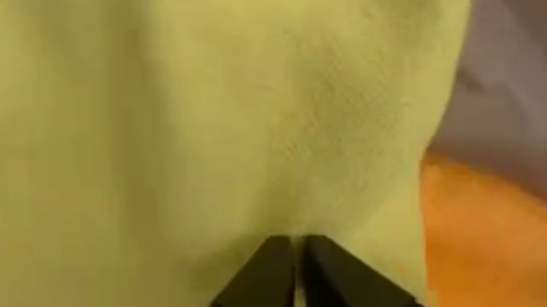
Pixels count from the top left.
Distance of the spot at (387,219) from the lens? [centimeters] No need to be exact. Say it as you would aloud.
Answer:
thirteen centimetres
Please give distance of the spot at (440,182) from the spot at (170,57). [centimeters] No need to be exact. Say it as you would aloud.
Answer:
eight centimetres
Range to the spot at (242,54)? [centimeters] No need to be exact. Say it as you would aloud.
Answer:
twelve centimetres
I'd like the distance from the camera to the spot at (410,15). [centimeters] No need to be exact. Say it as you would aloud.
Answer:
twelve centimetres
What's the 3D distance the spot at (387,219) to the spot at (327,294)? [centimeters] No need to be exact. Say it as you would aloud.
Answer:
five centimetres
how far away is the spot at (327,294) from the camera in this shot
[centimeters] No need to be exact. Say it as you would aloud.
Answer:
eight centimetres
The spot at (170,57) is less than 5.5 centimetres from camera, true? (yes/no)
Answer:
no
